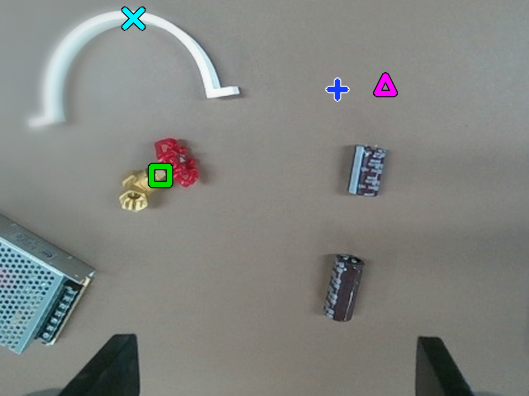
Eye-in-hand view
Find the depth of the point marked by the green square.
approximately 455 mm
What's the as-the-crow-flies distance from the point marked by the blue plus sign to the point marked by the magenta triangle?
approximately 47 mm
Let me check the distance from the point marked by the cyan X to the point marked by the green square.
approximately 147 mm
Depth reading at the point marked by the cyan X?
approximately 442 mm
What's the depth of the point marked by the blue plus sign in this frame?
approximately 456 mm
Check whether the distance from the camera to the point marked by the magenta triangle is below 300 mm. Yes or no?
no
